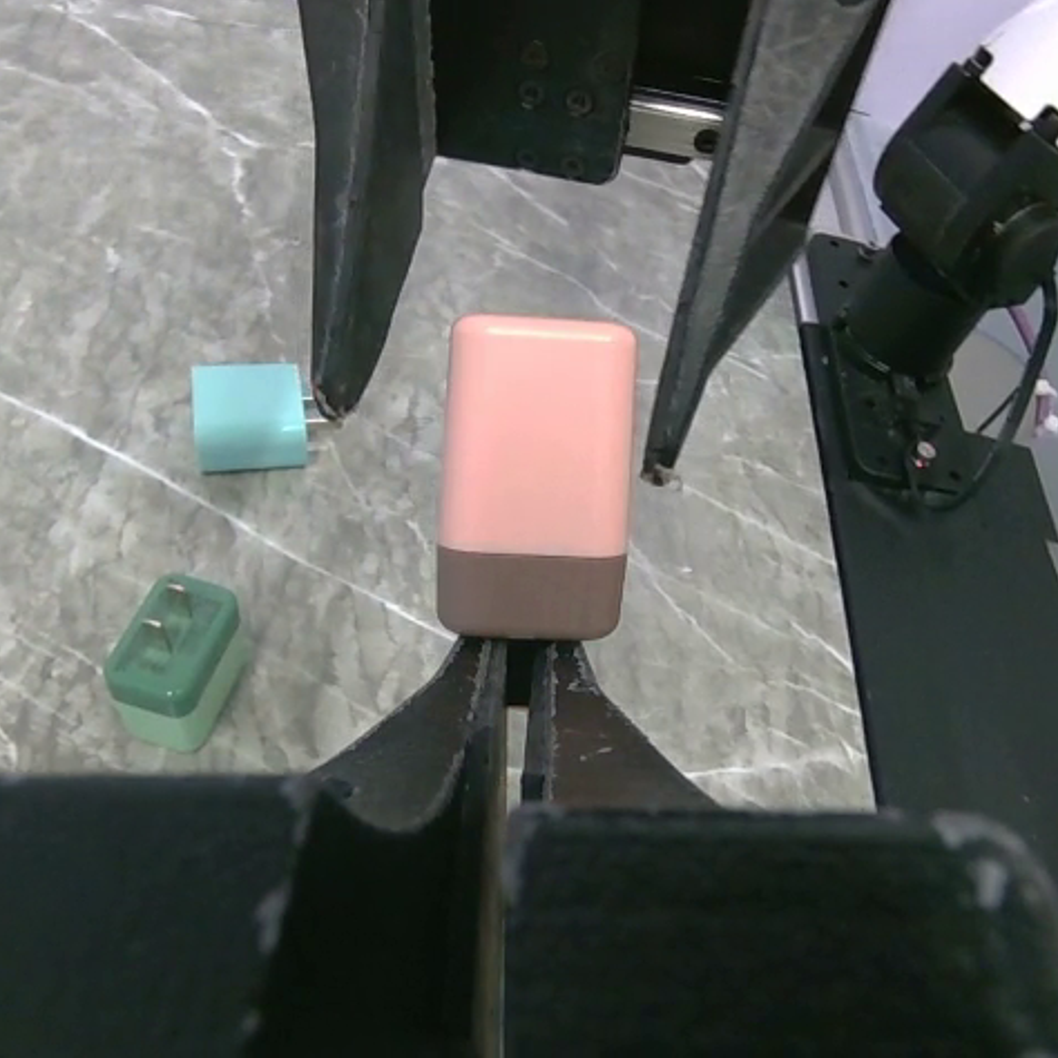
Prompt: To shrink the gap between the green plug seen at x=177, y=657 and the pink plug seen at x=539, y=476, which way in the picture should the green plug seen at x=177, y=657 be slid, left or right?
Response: right

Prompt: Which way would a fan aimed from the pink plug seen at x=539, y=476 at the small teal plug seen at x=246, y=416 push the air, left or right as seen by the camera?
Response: left

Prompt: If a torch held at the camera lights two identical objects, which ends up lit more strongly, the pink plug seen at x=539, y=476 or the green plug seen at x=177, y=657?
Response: the pink plug

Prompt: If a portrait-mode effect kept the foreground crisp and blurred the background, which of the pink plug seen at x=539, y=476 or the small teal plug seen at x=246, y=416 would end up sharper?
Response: the pink plug

